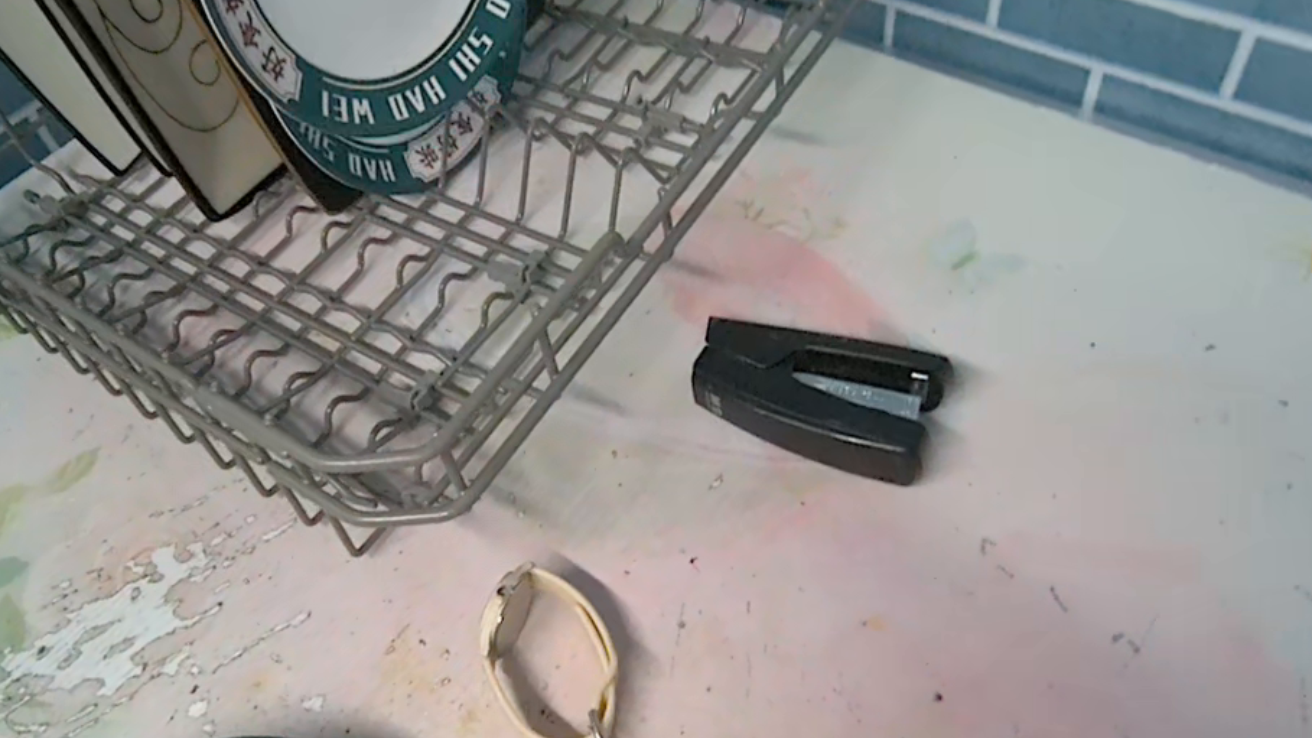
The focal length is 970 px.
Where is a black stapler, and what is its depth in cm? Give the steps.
Location: (836, 399)
Edge pixels: (695, 364), (920, 420)
Apparent size = √((920 - 695)² + (420 - 364)²) = 232 px
Actual size ≈ 9.3 cm
Distance = focal length · actual size / apparent size = 970 · 9.3 / 232 = 38.9 cm
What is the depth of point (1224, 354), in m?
0.41
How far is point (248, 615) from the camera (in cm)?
40.8
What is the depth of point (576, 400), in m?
0.45
